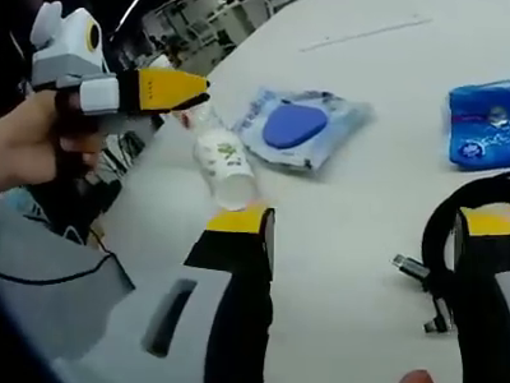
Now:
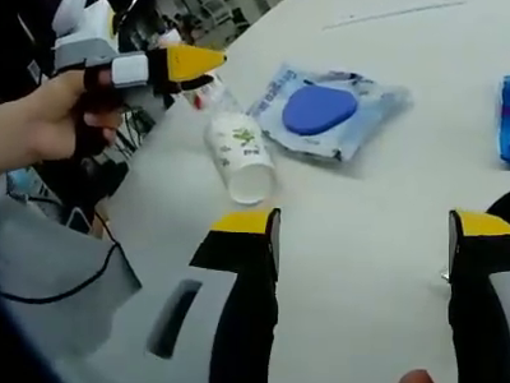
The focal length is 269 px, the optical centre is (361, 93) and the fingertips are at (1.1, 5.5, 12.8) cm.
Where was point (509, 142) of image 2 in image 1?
[458, 147]
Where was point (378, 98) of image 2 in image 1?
[345, 114]
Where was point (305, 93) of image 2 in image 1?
[282, 111]
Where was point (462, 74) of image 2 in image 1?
[421, 88]
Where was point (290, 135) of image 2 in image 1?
[269, 149]
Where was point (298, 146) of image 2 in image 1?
[276, 158]
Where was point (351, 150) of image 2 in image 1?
[320, 160]
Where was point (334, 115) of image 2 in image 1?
[307, 130]
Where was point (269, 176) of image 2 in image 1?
[251, 186]
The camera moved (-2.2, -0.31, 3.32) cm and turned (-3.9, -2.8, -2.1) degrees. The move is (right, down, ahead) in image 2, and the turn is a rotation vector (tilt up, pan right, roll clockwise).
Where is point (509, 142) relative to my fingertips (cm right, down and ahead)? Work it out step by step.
Match in image 1: (458, 147)
Lens distortion: too large to triangulate
Estimated depth ≈ 18.6 cm
Right of the camera ≈ 11.6 cm
Down from the camera ≈ 3.8 cm
From the fingertips = (right, down, depth) - fingertips = (11.6, 3.8, 18.6) - (1.1, 5.5, 12.8) = (10.5, -1.7, 5.8) cm
If I closed now, would that point be between the fingertips? no
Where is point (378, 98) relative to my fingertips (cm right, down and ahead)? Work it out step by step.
Match in image 1: (345, 114)
Lens distortion: small
Corrected for the turn = (345, 114) rotated by (3.9, 2.8, 2.1) degrees = (358, 95)
Parallax in x = 358 - 378 = -20 px
Pixels from centre = 358 - 361 = -3 px
Depth = (focal length · move right - pixels from centre · move ahead) / parallax = (269 · (-2.2) - (-3) · 3.32) / (-20) = (-591.8 - (-9.96)) / (-20) = -581.84 / (-20) = 29.1 cm
Right of the camera = (x - centre x) · depth / focal length = (378 - 361) · 29.1 / 269 = 1.8 cm
Down from the camera = (y - centre y) · depth / focal length = (98 - 93) · 29.1 / 269 = 0.5 cm
From the fingertips = (right, down, depth) - fingertips = (1.8, 0.5, 29.1) - (1.1, 5.5, 12.8) = (0.7, -5.0, 16.3) cm
If I closed now, would that point be between the fingertips? no
